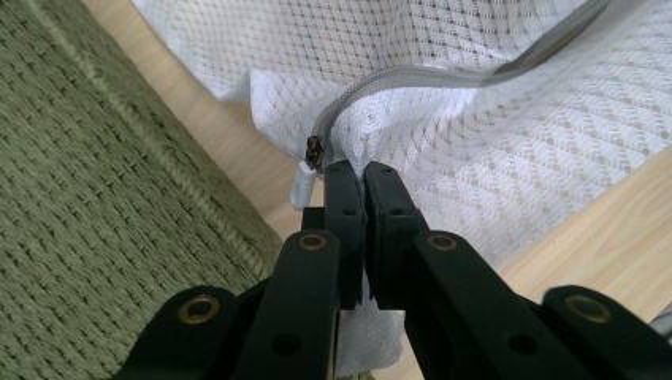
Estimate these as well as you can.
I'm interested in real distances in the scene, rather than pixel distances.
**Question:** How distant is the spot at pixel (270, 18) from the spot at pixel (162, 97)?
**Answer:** About 100 millimeters

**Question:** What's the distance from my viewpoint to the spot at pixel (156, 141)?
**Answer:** About 138 millimeters

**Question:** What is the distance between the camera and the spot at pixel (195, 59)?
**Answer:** About 256 millimeters

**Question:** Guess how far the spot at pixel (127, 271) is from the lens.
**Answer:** About 244 millimeters

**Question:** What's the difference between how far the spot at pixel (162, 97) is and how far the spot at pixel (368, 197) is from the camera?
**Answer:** About 155 millimeters

